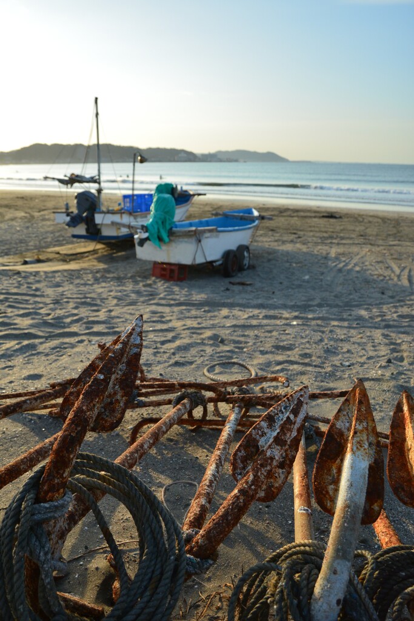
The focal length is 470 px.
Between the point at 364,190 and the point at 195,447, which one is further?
the point at 364,190

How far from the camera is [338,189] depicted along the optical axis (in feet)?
132

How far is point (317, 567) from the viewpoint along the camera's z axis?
5.56ft

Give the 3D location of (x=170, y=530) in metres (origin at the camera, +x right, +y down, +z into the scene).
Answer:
(-0.14, 0.82, 1.74)

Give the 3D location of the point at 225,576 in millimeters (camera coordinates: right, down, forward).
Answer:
(91, 1332, 2344)

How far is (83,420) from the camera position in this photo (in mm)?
1623

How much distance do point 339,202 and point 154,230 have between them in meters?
22.9

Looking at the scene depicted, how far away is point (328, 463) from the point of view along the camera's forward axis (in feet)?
6.36

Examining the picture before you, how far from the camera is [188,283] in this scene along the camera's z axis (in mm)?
8805

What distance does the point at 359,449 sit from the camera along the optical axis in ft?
5.87

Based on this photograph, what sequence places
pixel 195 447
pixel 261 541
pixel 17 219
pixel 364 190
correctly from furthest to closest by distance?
pixel 364 190
pixel 17 219
pixel 195 447
pixel 261 541

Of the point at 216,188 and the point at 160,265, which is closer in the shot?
the point at 160,265

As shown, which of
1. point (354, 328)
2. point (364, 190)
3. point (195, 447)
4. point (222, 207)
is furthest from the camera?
point (364, 190)

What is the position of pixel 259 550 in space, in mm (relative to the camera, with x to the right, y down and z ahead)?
(286, 1299, 2533)

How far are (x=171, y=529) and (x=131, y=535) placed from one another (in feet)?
3.30

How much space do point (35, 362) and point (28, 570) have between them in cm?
349

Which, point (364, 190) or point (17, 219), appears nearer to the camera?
point (17, 219)

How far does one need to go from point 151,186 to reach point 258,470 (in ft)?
139

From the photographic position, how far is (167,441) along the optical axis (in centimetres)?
358

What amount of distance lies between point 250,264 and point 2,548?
9.33 m

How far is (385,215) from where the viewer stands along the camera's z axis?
21.1m

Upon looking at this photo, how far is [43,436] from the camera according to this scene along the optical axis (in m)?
3.54

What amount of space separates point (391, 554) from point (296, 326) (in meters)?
4.56
